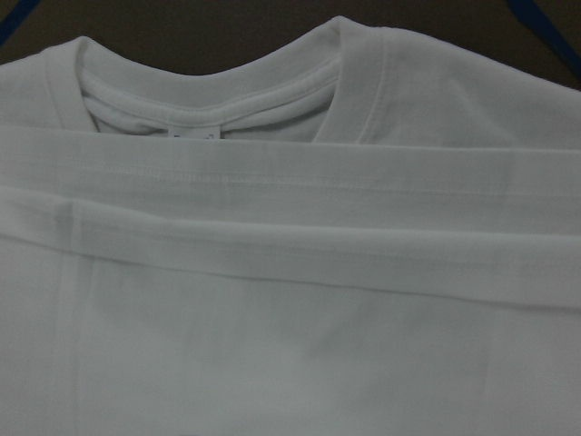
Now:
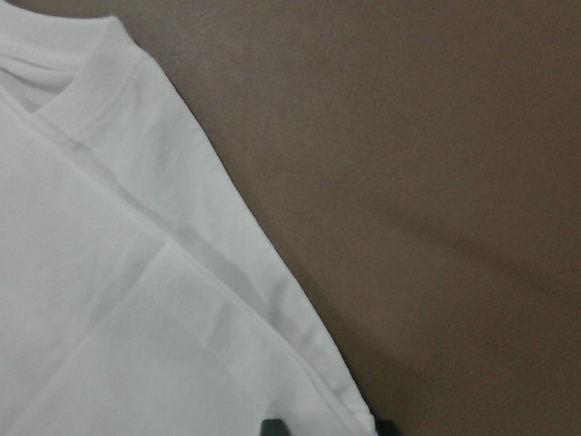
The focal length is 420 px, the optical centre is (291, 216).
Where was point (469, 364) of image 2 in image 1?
out of view
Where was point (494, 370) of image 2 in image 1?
out of view
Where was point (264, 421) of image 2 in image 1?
out of view
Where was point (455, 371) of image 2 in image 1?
out of view
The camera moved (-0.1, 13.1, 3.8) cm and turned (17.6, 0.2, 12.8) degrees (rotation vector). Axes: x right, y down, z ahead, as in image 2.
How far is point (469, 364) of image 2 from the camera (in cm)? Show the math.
Same point in image 1: out of view, so can't triangulate
Depth ≈ 14.7 cm
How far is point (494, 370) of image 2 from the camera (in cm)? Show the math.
Same point in image 1: out of view, so can't triangulate
Depth ≈ 14.5 cm
